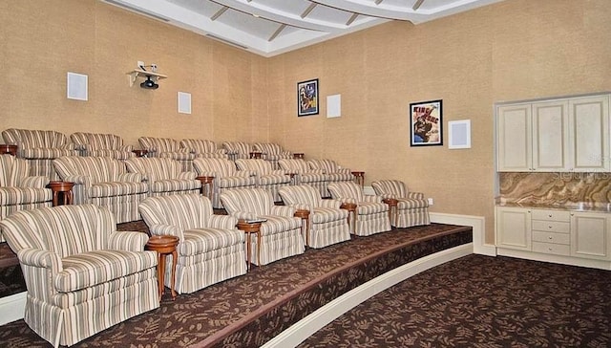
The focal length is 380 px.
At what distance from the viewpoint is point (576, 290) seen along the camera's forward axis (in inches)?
175

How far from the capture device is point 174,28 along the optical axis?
25.4 ft

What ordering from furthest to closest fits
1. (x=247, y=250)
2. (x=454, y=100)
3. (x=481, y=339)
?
(x=454, y=100)
(x=247, y=250)
(x=481, y=339)

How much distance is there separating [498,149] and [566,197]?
1.23 meters

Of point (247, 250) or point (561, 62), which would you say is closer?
point (247, 250)

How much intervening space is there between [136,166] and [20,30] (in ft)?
8.79

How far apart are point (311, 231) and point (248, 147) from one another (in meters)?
3.78

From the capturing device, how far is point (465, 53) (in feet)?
21.8

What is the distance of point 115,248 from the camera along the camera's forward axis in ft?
10.9

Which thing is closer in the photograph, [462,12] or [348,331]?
[348,331]

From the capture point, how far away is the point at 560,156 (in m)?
5.78

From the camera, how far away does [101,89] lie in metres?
6.66

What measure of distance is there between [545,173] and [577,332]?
3.45m

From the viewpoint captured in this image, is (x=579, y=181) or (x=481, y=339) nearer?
(x=481, y=339)

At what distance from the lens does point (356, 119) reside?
8133 mm

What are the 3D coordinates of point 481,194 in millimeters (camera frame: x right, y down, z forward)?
(2989, 348, 6469)

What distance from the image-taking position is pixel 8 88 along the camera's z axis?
5555 millimetres

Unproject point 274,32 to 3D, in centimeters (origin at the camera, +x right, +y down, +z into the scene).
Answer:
(-72, -329, 885)

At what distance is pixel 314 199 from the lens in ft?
19.0

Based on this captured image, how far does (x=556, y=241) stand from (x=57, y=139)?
7534 millimetres

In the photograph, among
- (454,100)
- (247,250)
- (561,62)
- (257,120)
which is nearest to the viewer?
(247,250)

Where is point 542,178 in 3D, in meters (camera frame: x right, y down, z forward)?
(3.85, 0.07, 6.19)

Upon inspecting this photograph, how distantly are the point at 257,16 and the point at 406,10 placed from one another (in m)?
2.73
